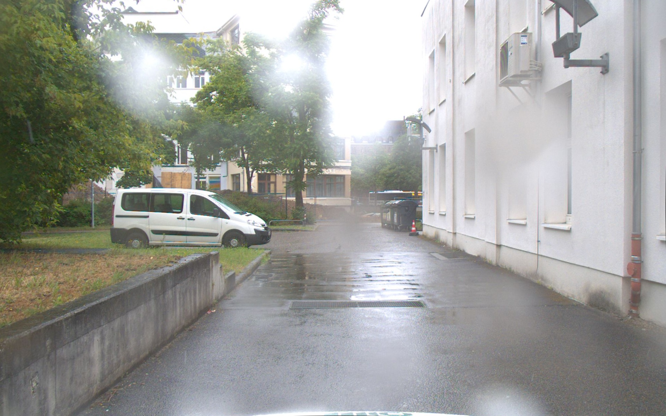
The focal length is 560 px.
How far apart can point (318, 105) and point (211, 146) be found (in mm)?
7067

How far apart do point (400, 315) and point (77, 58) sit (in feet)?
20.1

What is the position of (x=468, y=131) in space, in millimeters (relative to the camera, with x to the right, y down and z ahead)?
(3641, -1942, 15664)

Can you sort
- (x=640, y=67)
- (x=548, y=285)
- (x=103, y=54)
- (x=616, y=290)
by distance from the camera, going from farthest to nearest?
(x=548, y=285) → (x=103, y=54) → (x=616, y=290) → (x=640, y=67)

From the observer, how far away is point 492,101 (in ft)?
42.8

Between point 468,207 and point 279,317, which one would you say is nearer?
point 279,317

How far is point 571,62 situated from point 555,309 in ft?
12.3

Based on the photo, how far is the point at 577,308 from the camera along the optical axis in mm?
8160

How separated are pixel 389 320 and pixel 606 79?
4.45 meters

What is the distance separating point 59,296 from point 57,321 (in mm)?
450

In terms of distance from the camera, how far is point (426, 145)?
22517mm

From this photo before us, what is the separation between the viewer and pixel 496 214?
12794mm

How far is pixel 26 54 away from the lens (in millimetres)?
6345

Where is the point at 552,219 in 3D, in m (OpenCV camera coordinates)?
(3.87, 0.26, 10.11)

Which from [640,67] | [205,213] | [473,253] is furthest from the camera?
[205,213]

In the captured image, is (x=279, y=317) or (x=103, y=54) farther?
(x=103, y=54)

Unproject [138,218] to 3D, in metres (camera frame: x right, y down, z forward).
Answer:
(-6.11, 0.40, 17.11)

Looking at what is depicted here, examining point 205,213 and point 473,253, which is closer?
point 473,253

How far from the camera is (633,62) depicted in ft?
24.2

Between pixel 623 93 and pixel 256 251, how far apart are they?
34.7ft

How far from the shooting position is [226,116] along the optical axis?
41701 millimetres

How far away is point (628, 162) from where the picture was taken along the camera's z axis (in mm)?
7400

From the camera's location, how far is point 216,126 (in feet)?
112
